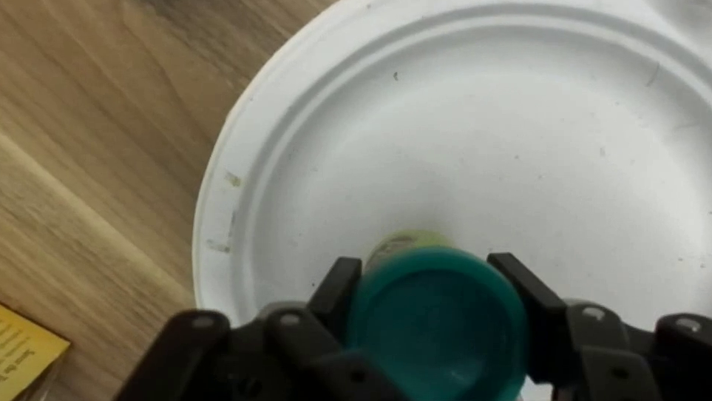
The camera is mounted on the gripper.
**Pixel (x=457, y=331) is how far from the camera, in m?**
0.148 m.

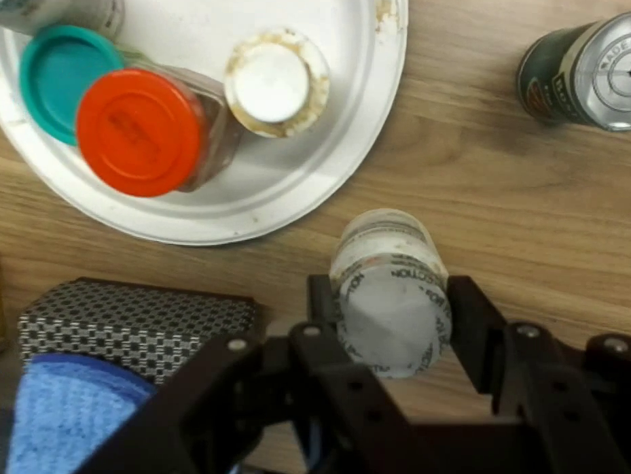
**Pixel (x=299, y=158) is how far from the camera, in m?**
0.267 m.

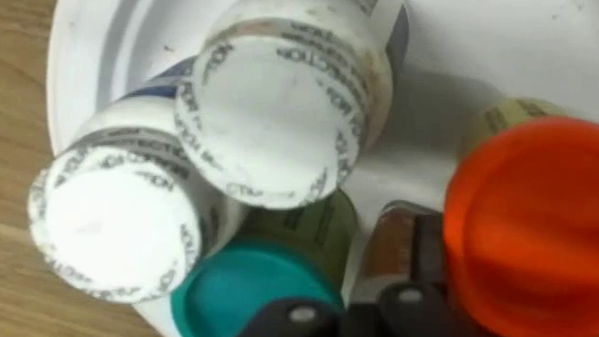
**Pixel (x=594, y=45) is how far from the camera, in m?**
0.203 m.

